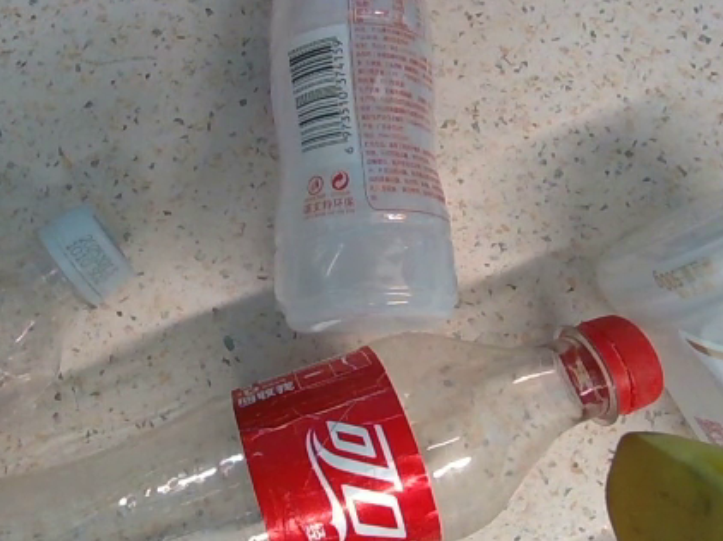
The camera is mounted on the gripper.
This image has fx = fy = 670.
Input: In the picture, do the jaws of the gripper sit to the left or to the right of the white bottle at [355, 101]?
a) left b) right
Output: a
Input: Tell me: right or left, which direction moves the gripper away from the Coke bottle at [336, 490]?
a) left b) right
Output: a
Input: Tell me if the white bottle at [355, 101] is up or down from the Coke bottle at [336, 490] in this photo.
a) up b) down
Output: a
